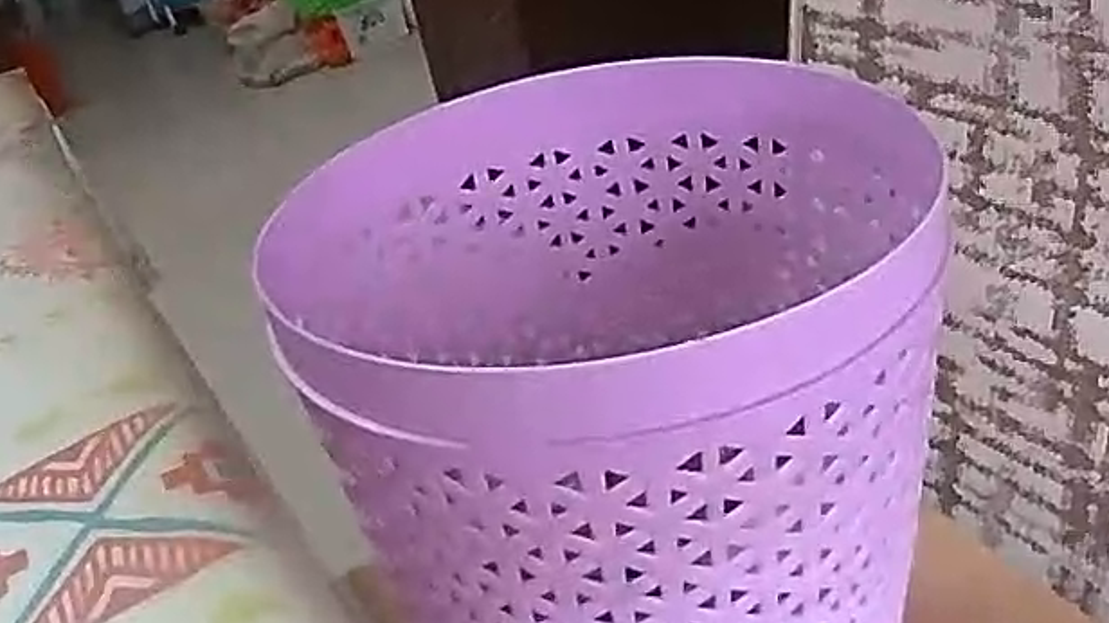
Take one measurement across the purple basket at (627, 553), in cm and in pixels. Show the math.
Real size: about 17.1 cm
Opposite edges: (391, 586), (939, 320)
Apparent size = sqrt((939 - 391)^2 + (586 - 320)^2) = 609 px
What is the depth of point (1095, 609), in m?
0.505
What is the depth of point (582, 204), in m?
0.434
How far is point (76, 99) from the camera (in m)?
3.443
